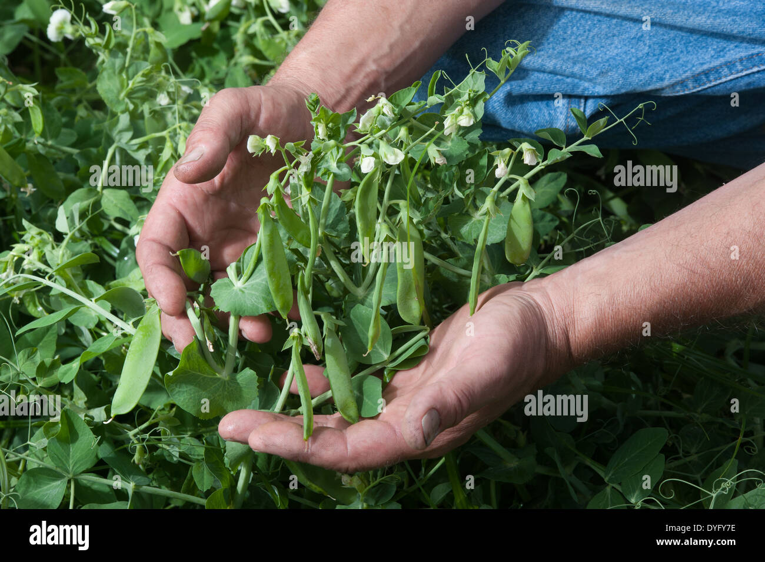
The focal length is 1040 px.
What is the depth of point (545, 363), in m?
0.585
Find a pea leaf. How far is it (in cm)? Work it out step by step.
Pixel: (209, 386)
Edge pixels: (165, 375), (255, 398)
Span in the image = sqrt((255 - 165)^2 + (398 - 375)^2) = 93 px
Physical span ≈ 5.1 cm
Distance from the camera = focal length * physical span / span in the image = 1040 * 5.1 / 93 = 57.0 cm
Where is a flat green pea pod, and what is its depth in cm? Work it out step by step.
Pixel: (275, 260)
Edge pixels: (262, 199), (285, 316)
Span in the image = sqrt((285 - 262)^2 + (316 - 199)^2) = 119 px
Physical span ≈ 6.3 cm
Distance from the camera = focal length * physical span / span in the image = 1040 * 6.3 / 119 = 55.1 cm
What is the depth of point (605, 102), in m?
0.715
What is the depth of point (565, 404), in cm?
64.0
